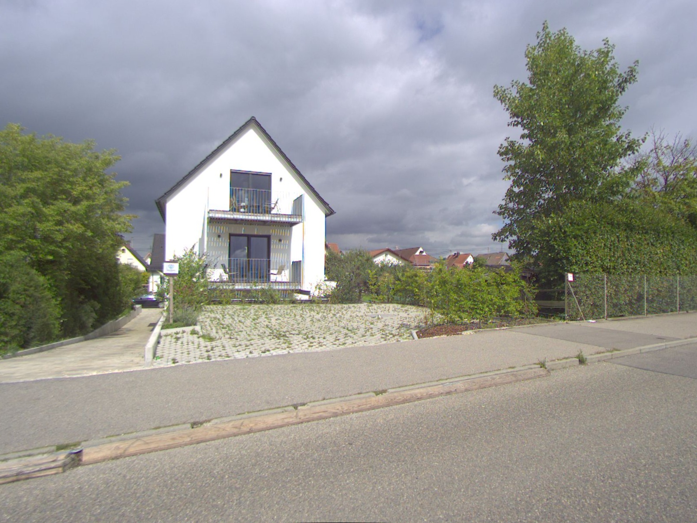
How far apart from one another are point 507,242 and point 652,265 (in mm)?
4654

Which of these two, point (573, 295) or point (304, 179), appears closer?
point (573, 295)

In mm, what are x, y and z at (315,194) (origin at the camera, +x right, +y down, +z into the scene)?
(-1675, -3218, 21316)

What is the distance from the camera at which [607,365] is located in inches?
263

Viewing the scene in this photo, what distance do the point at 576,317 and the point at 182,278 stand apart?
37.8 ft

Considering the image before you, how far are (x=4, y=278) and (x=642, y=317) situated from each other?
17.4 metres

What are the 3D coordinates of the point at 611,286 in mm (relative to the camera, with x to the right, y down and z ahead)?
(8008, 720, 13173)

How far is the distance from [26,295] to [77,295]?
9.38m

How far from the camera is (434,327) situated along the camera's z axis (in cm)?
926

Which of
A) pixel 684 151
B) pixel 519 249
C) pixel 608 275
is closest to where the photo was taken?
pixel 608 275

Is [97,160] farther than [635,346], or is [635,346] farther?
[97,160]

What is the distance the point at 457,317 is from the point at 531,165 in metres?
7.35

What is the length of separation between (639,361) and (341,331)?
519 cm

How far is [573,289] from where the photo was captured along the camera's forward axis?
39.8ft

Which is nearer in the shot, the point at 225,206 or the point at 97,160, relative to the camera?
the point at 97,160

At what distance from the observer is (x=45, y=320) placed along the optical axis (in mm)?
13518

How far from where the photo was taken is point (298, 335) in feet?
27.8

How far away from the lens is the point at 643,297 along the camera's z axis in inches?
582

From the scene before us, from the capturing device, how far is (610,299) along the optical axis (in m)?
13.9

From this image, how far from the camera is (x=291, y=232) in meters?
21.1

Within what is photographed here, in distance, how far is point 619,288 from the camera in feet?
44.6

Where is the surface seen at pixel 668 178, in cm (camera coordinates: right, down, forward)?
(1274, -318, 1726)

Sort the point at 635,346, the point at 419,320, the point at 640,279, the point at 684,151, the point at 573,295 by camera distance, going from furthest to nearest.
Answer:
1. the point at 684,151
2. the point at 640,279
3. the point at 573,295
4. the point at 419,320
5. the point at 635,346
